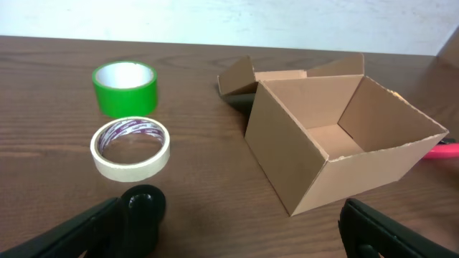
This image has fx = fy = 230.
end effector tip to the tape roll located at (x=134, y=125) distance: 259 millimeters
L/R of the box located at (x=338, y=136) w.r.t. gripper: Right
TCP advance needed to reach the box: 277 millimeters
